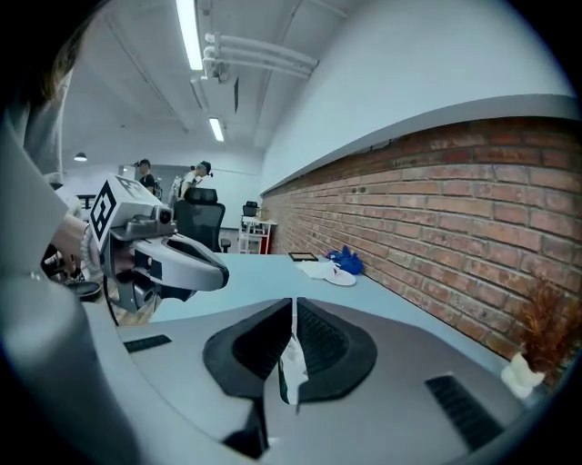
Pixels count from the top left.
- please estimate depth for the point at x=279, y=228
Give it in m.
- 2.246m.
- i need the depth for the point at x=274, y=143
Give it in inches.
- 111.0in.
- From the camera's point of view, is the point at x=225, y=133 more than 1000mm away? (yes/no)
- Yes.
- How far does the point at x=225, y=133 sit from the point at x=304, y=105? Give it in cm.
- 331.6cm.
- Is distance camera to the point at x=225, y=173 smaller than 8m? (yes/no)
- Yes.
